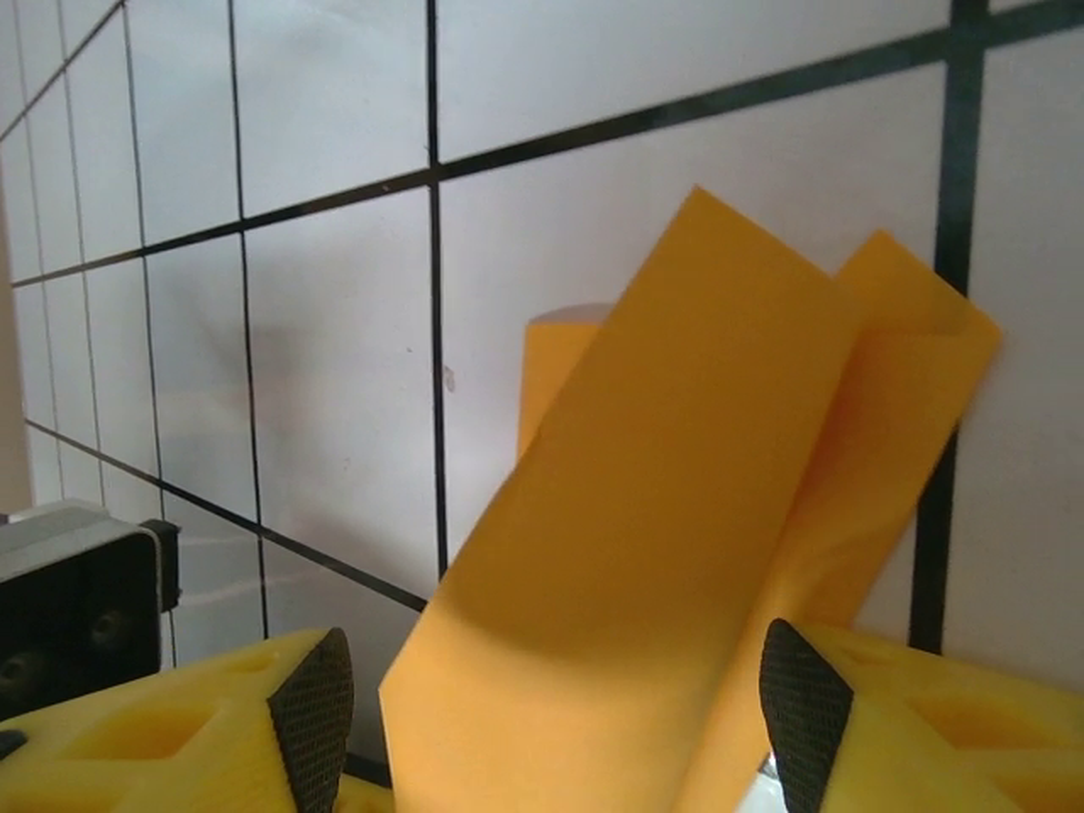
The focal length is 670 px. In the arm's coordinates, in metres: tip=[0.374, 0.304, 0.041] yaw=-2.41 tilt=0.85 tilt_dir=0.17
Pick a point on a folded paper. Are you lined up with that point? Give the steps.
Folded paper: pixel (680, 507)
Where the gripper would land if lowered vertically: (569, 654)
Error right in the picture: about 0.015 m
Error up in the picture: about 0.023 m
Picture right, in the arm's axes = (cos(yaw), sin(yaw)) = (cos(-2.41), sin(-2.41)) = (-0.744, -0.668)
Picture up, in the arm's axes = (-sin(yaw), cos(yaw)) = (0.668, -0.744)
Move = error right * picture right + error up * picture up = 0.015 * (-0.744, -0.668) + 0.023 * (0.668, -0.744) = (0.004, -0.027) m
Target = tip + move = (0.374, 0.304) + (0.004, -0.027) = (0.378, 0.277) m
Length of the move = sqrt(0.004^2 + (-0.027)^2) = 0.027 m
Lined up (within 0.02 m)? 0.027 >= 0.02, so no
